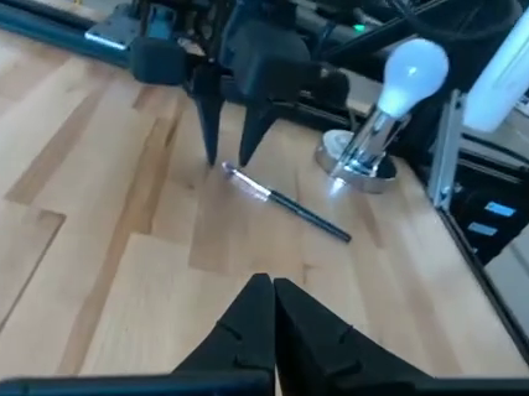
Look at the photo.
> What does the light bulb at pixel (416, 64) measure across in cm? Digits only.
5.6
